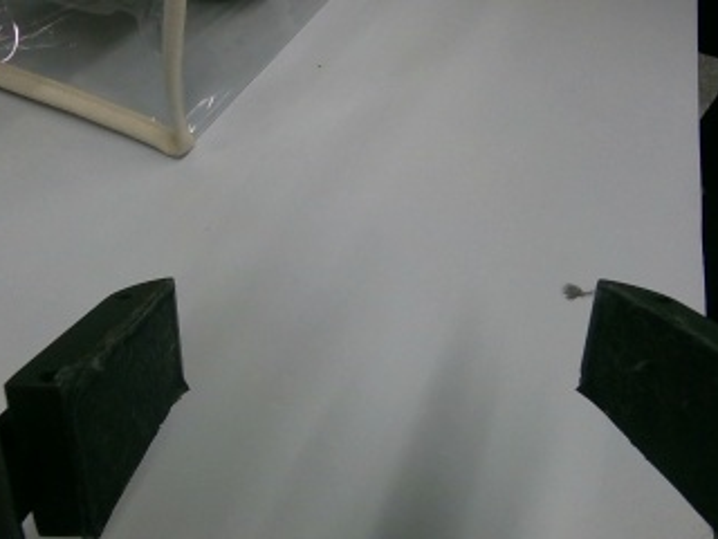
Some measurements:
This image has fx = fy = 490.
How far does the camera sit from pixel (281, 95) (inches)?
9.1 in
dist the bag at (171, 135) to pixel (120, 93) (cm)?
4.3 cm
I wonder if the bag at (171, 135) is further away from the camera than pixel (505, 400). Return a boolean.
true
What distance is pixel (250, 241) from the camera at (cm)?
18.2 cm
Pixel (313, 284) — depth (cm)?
17.5 cm
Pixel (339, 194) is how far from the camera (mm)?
201 mm
